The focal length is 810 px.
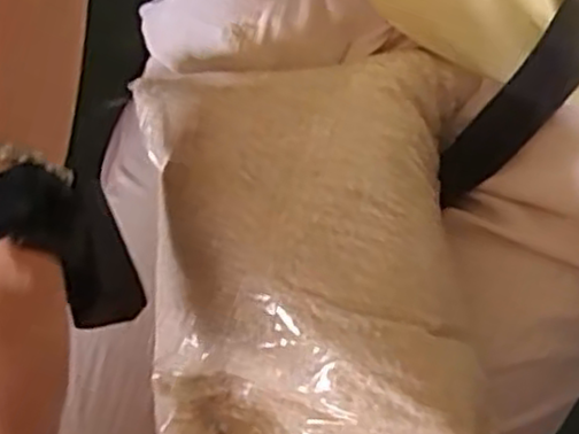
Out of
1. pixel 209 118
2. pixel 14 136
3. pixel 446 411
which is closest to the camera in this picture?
pixel 14 136

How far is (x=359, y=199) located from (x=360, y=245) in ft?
0.075

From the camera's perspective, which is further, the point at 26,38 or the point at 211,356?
the point at 211,356

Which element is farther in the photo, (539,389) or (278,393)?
(539,389)

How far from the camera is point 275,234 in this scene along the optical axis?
0.391 metres

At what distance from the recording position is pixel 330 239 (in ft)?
1.276

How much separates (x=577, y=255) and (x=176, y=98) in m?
0.241

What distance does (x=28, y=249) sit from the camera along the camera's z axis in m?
0.331

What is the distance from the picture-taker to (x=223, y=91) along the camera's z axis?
16.98 inches

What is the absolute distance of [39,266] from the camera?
0.332m

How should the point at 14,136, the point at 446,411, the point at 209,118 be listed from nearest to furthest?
the point at 14,136, the point at 446,411, the point at 209,118

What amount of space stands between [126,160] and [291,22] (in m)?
0.134

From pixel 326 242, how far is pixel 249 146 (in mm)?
63

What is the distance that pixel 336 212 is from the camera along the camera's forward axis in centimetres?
39.2

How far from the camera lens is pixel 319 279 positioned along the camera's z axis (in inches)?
15.12

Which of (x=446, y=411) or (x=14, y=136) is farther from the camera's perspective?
(x=446, y=411)

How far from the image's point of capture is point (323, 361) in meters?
0.380

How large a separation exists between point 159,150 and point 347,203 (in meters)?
0.119

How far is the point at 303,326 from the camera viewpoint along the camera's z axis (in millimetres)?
377

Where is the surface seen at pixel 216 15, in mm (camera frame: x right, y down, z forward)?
(-41, -112, 472)

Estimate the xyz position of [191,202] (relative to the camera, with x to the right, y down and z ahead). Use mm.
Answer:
(-49, -6, 411)

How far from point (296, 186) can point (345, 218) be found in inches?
1.11

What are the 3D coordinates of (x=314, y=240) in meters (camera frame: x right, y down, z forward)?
(0.012, 0.012, 0.389)
